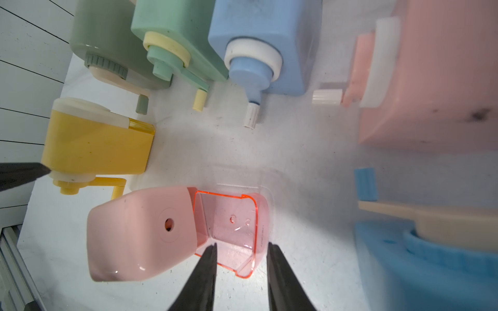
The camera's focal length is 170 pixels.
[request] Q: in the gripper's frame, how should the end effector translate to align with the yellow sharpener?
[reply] Left: 13.9 centimeters; up: 2.4 centimeters
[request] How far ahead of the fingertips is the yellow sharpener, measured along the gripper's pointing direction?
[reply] 9.1 centimeters
